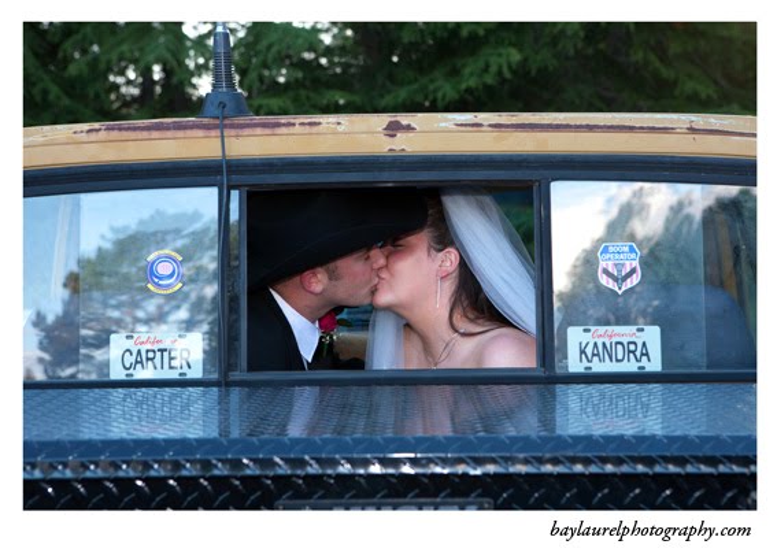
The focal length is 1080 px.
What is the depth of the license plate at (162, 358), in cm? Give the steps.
Endpoints: (109, 356), (203, 356)
True span ≈ 30.7 cm
Apparent span = 203 − 109 = 94 px
Depth = focal length × true span ÷ apparent span = 1080 × 30.7 ÷ 94 = 352.7 cm
